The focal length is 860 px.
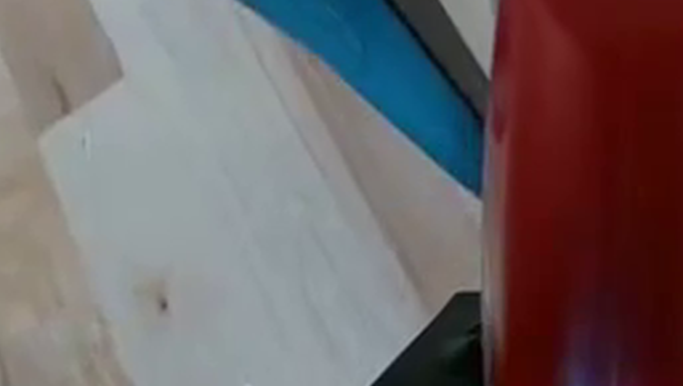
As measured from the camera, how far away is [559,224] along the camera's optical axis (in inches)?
2.03

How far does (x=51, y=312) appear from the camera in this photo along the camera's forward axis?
1.082 ft

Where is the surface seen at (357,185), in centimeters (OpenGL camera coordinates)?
(0.6, 0.3, -29.9)

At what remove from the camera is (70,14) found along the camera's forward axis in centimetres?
36.4

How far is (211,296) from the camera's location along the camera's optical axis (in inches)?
12.14

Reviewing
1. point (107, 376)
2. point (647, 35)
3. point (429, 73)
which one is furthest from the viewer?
point (107, 376)

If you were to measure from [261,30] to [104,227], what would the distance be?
0.092 m

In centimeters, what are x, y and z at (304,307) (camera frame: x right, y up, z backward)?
(-1.1, -3.8, -29.5)

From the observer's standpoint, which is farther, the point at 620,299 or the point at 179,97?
the point at 179,97

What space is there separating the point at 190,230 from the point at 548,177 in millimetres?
275

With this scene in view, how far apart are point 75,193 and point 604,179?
0.312 metres

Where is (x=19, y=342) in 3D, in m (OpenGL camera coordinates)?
(-0.114, -0.054, -0.332)

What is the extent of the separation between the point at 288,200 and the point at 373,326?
0.055 metres

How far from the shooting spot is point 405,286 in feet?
0.930

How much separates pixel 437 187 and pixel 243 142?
0.076 m

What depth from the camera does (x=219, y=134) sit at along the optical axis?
32.4 cm

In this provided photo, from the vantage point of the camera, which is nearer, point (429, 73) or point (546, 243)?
point (546, 243)

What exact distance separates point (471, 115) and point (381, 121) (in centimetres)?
19.3

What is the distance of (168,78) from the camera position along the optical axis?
1.110 ft

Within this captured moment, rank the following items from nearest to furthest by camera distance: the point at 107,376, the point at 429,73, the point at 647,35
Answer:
the point at 647,35 → the point at 429,73 → the point at 107,376

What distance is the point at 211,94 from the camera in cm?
33.0

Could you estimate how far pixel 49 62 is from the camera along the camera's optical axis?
14.20 inches

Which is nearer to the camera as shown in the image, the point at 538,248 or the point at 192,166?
the point at 538,248
